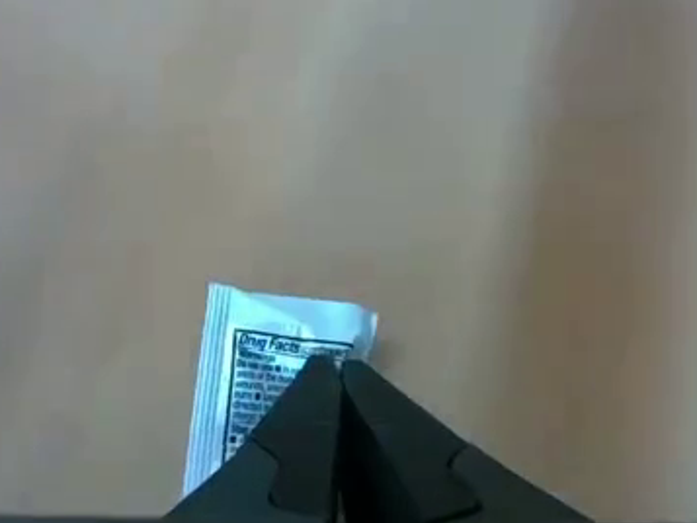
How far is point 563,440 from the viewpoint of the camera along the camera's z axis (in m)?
0.114

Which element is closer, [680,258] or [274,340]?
[274,340]

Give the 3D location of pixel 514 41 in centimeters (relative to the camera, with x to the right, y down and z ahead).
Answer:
(3.6, -4.9, 14.6)

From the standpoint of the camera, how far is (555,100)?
14.3 cm

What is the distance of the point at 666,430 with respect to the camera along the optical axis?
0.121 m

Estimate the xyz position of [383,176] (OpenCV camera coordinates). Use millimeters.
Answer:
(6, -16, 124)

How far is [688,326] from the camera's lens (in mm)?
130

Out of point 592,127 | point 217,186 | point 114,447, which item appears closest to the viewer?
point 114,447

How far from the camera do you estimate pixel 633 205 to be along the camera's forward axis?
0.138 meters

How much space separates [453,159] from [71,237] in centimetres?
7.5

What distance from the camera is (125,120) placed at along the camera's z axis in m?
0.114

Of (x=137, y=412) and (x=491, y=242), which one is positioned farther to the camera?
(x=491, y=242)

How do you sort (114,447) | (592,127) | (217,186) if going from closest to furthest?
(114,447) < (217,186) < (592,127)

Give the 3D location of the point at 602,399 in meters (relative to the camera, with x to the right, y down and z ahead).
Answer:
(0.046, 0.025, 0.119)

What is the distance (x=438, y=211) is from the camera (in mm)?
125

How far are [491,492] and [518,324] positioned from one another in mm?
60

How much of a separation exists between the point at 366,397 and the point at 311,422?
0.044 feet

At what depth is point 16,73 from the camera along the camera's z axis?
0.366 ft

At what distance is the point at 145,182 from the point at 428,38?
2.73 inches

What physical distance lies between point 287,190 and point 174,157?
2.2 centimetres

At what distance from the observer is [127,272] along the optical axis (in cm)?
10.4

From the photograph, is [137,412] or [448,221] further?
[448,221]
